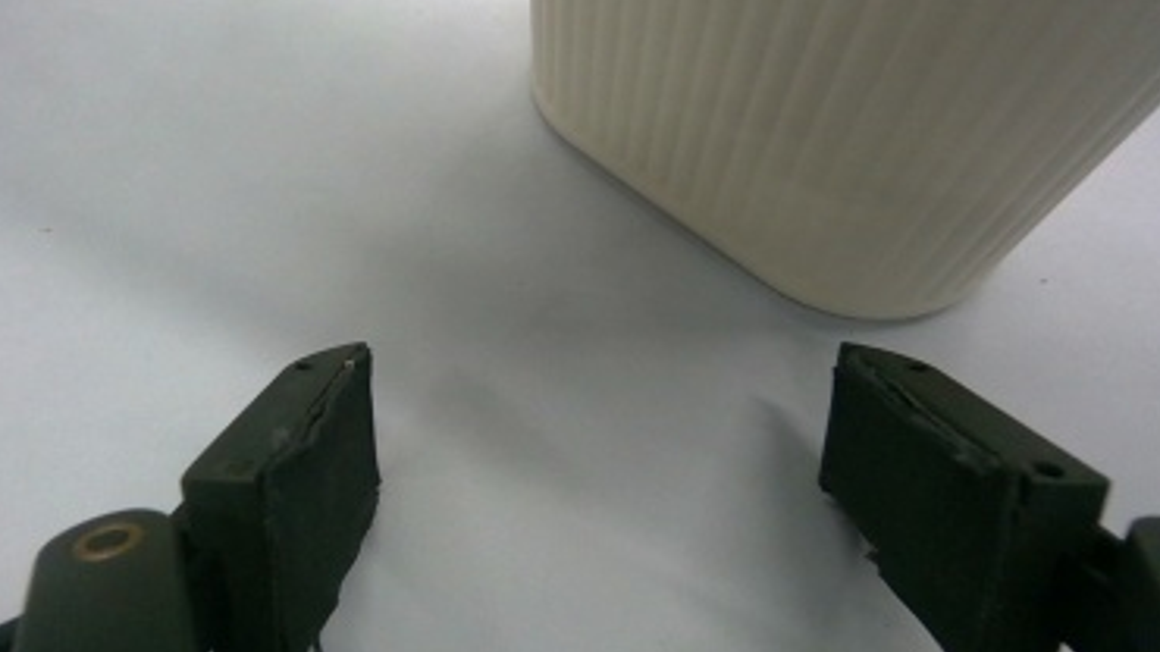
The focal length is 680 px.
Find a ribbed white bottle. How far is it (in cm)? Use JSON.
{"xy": [857, 120], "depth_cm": 8.6}
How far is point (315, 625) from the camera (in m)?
0.070
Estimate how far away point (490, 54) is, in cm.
15.2
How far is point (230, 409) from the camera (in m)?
0.112
